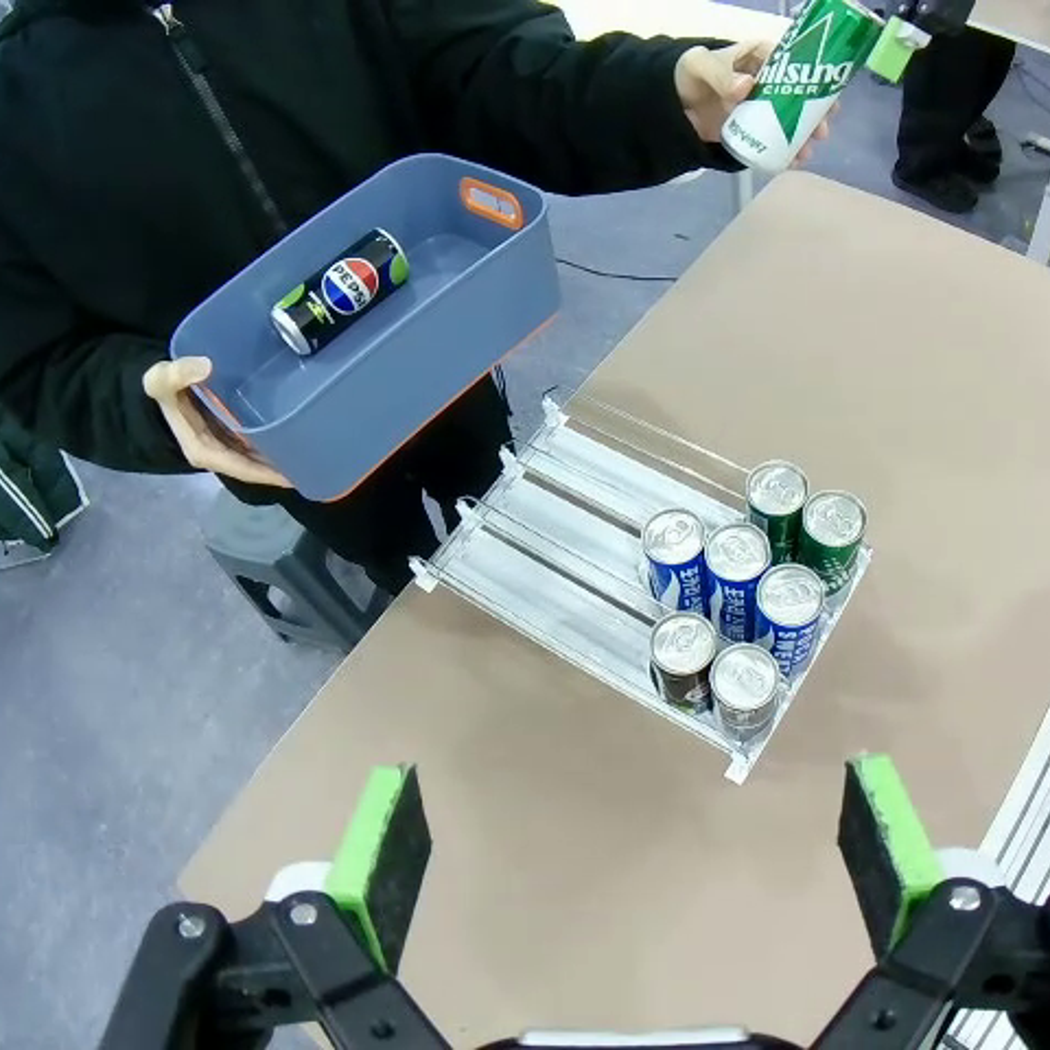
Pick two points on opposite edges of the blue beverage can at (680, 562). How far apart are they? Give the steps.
True size ~ 4.7 cm
Opposite edges: (647, 567), (706, 560)
Apparent size = sqrt((706 - 647)**2 + (567 - 560)**2) = 59 px
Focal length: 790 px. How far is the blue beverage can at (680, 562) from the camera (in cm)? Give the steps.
Distance = focal length * true size / apparent size = 790 * 4.7 / 59 = 62.9 cm
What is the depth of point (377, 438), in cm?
53.3
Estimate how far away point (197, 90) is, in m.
0.510
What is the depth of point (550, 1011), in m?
0.572
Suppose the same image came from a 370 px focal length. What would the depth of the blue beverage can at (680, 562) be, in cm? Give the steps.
Distance = focal length * true size / apparent size = 370 * 4.7 / 59 = 29.5 cm
